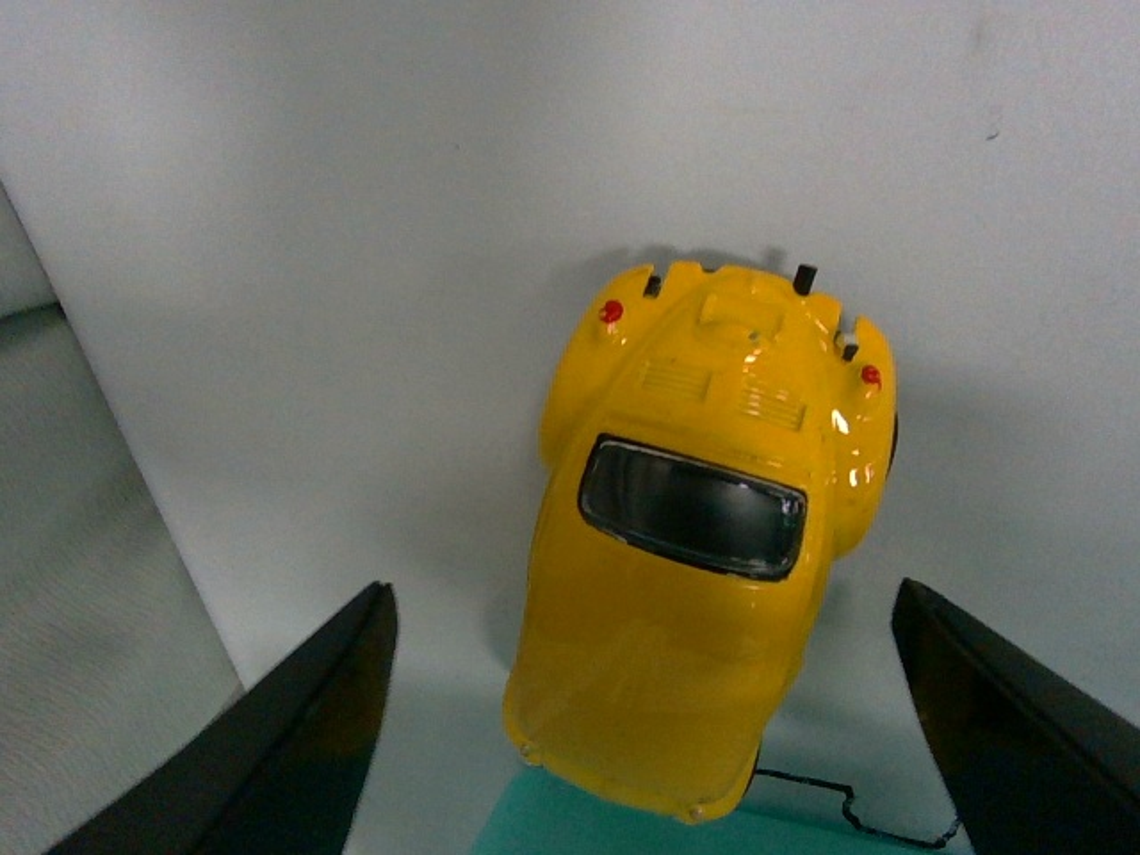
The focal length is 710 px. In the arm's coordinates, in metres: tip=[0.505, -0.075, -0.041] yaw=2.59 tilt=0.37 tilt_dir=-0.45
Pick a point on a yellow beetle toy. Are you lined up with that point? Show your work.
Yellow beetle toy: pixel (695, 554)
Spot straight below the gripper: (631, 587)
Offset right in the image ≈ 0.010 m
Offset up in the image ≈ 0.017 m
Image right, in the arm's axes = (cos(yaw), sin(yaw)) = (cos(2.59), sin(2.59)) = (-0.852, 0.524)
Image up, in the arm's axes = (-sin(yaw), cos(yaw)) = (-0.524, -0.852)
Move = offset right × image right + offset up × image up = 0.010 × (-0.852, 0.524) + 0.017 × (-0.524, -0.852) = (-0.017, -0.009) m
New position = tip + move = (0.505, -0.075) + (-0.017, -0.009) = (0.488, -0.084) m
Distance to move = √((-0.017)² + (-0.009)²) = 0.019 m
Lined up (within 0.02 m)? 0.019 < 0.02, so yes
